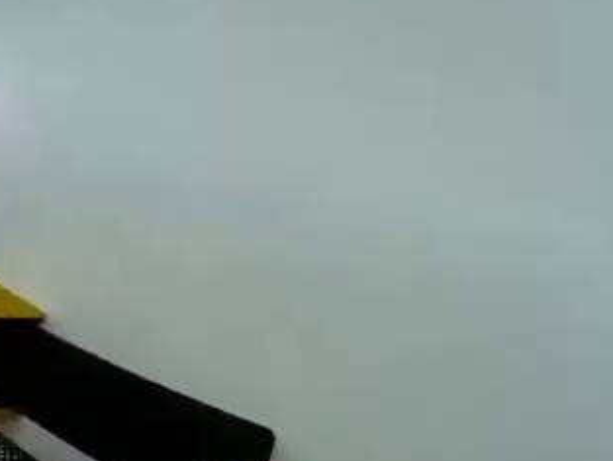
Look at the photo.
Prompt: If you measured straight from the surface at (22, 87) to the surface at (508, 297) with a ruler, what would you get?
Response: ~0.256 m.

Prompt: As seen in the photo, which lies farther from the camera: the surface at (22, 87) or the surface at (355, 163)?
Response: The surface at (22, 87).

Prompt: is the camera less than 0.4 m away from the surface at (398, 195)
Response: Yes.

Prompt: How far off is the surface at (163, 224) from whoever took this picture?
Response: ~0.152 m.

Prompt: Report the depth value at the surface at (371, 375).
Response: ~0.131 m.

Prompt: What's the z-distance of the surface at (508, 297) from the camera?
Response: ~0.134 m.

Prompt: Give the depth of the surface at (222, 348) relative to the camera.
Response: ~0.138 m.

